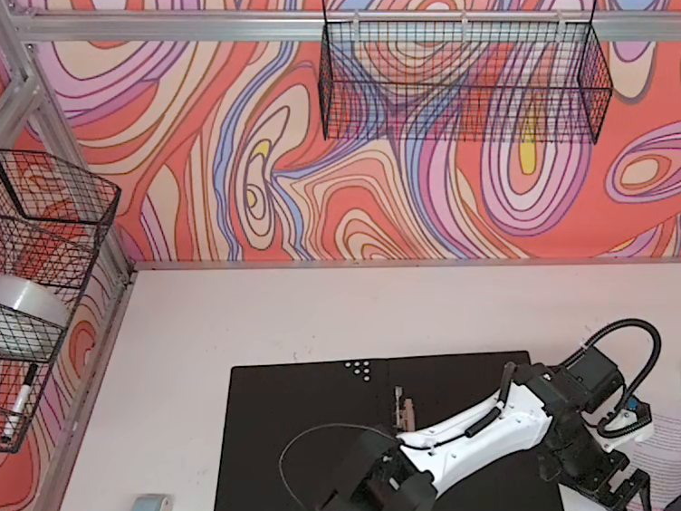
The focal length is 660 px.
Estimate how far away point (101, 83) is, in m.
1.001
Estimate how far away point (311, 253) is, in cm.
126.8
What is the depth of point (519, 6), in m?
0.940
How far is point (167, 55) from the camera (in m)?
0.972
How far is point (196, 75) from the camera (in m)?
0.997
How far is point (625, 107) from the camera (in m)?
1.056
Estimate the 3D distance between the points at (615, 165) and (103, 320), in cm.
95.0
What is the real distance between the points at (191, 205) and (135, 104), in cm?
20.1
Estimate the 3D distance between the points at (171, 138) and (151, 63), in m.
0.126
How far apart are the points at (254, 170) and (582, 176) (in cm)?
56.5
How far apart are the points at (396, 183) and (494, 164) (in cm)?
17.3
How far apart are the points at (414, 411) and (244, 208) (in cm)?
48.7
